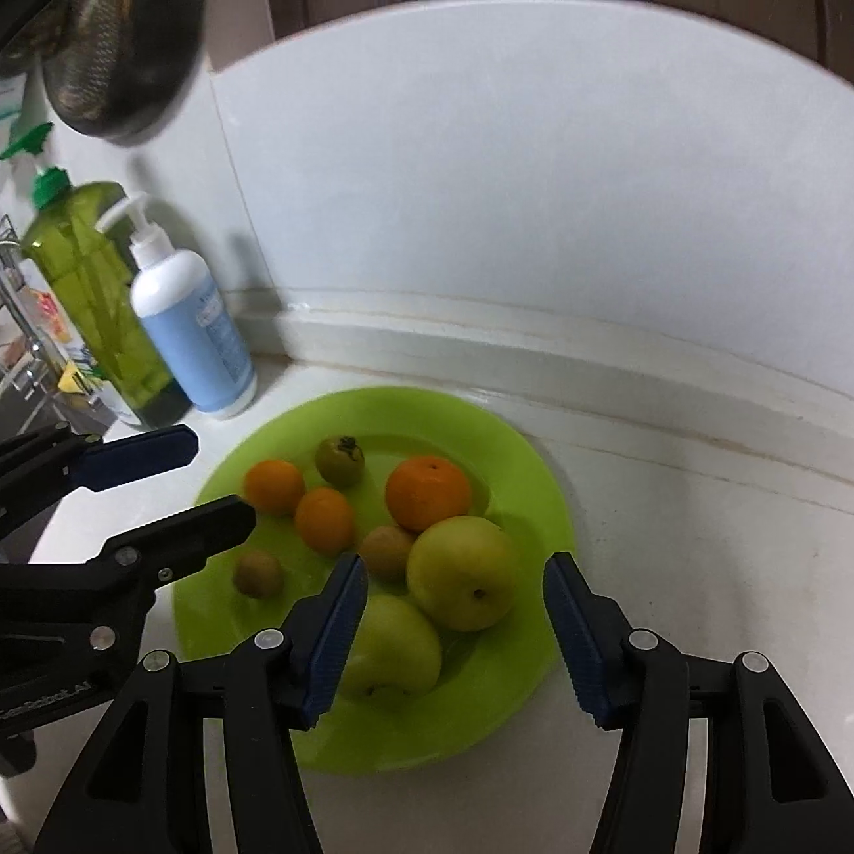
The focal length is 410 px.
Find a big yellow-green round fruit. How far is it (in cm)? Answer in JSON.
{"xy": [462, 573], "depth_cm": 15.2}
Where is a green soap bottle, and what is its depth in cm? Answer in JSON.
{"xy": [137, 368], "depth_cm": 24.0}
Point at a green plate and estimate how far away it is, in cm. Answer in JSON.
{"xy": [494, 668], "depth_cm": 15.6}
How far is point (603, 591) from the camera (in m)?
0.19
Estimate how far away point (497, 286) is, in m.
0.23
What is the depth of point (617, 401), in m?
0.24
